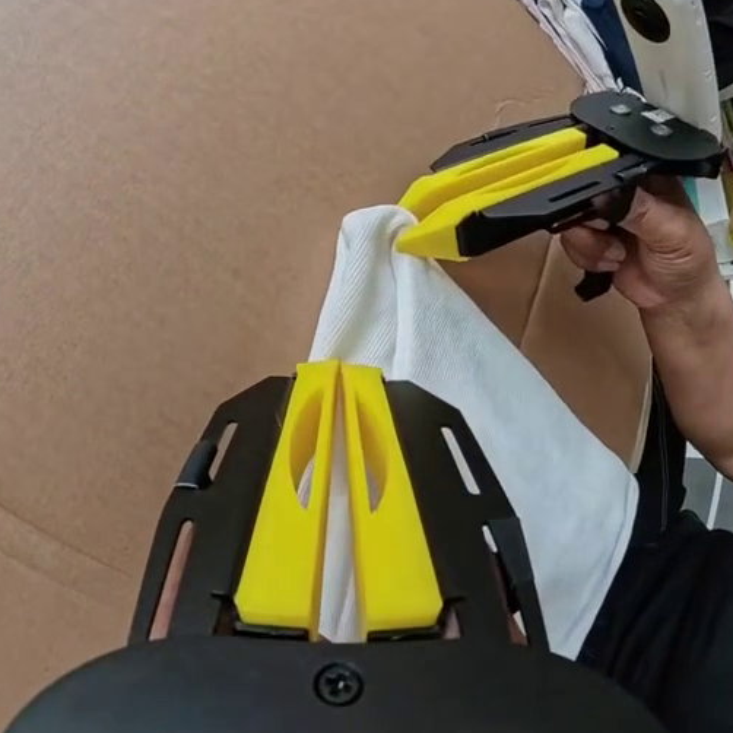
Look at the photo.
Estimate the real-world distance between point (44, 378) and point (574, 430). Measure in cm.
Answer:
~44.3 cm
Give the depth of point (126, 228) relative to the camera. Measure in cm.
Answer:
~22.6 cm
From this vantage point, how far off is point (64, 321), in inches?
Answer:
~8.1 in
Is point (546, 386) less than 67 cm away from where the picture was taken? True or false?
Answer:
true
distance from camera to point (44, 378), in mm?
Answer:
~197 mm
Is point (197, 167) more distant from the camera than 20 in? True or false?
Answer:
false
